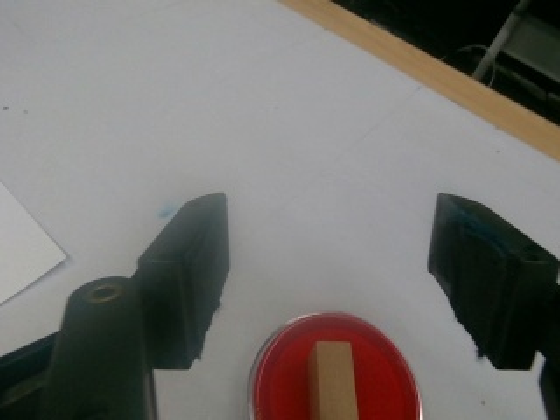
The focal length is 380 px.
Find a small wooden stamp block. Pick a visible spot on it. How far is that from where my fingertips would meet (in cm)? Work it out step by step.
Where the fingertips would meet: pixel (330, 239), depth ≈ 11.2 cm
Small wooden stamp block: pixel (333, 378), depth ≈ 14.9 cm
Forward = object depth - fingertip depth = 14.9 - 11.2 = 3.7 cm
Right of the fingertips ≈ 0.4 cm
Down from the fingertips ≈ 5.8 cm
Total distance = √(forward² + right² + down²) = √(3.7² + 0.4² + 5.8²) = 6.9 cm
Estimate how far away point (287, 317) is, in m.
0.201
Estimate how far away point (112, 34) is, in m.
0.324
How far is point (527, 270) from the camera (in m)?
0.072
